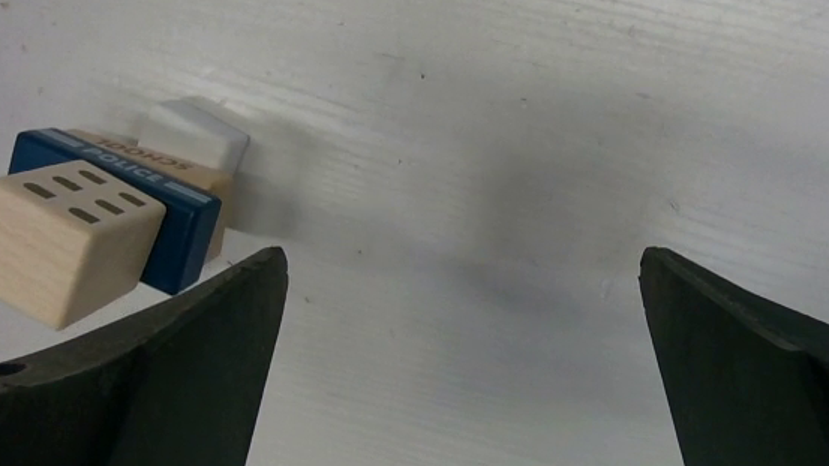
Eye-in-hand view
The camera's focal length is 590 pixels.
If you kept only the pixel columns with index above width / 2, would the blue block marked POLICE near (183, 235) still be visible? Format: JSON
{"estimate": "no"}

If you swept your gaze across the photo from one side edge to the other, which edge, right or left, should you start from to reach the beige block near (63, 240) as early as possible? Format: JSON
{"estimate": "left"}

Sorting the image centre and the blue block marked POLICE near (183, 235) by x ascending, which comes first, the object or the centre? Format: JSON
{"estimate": "the object"}

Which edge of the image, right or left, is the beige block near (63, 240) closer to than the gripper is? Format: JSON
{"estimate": "left"}

